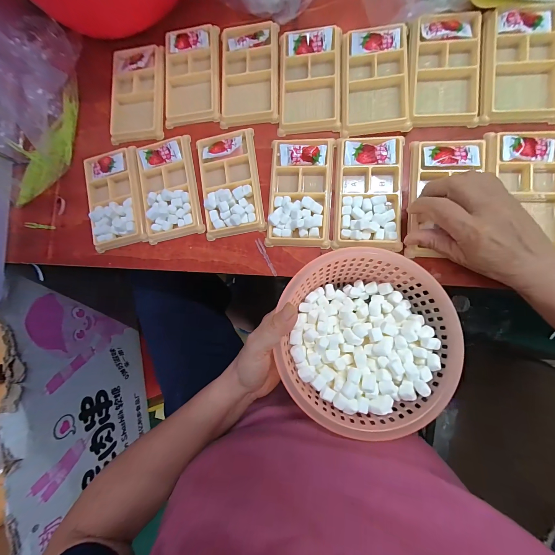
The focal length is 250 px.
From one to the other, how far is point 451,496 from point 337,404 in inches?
3.85

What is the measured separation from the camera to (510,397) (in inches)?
20.20

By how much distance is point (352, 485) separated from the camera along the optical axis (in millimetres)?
196

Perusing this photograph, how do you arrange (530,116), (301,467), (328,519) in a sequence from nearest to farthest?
(328,519), (301,467), (530,116)

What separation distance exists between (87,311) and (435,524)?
61.1 centimetres

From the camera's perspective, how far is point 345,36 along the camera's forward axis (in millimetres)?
312

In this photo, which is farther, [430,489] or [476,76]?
[476,76]

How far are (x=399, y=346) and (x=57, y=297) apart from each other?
567 millimetres

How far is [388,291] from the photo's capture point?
279 mm

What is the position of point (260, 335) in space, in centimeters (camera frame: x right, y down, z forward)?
(-1.6, 5.3, 22.8)

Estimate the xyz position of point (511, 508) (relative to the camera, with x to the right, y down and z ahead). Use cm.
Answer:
(41.6, 41.1, 44.5)

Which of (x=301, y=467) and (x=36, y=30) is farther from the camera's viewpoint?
(x=36, y=30)

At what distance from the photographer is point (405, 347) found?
0.828 ft

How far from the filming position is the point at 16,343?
0.373 m

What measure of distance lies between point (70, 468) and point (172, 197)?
48.0 centimetres

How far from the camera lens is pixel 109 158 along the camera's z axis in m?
0.346

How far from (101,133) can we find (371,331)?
457 mm

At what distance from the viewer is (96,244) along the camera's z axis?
0.342 metres

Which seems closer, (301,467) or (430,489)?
(430,489)

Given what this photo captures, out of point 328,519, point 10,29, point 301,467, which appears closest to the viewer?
point 328,519

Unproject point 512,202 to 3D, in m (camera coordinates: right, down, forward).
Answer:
(0.219, -0.070, 0.233)

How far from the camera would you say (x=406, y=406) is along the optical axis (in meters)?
0.238

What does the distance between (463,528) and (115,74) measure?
61.2 centimetres
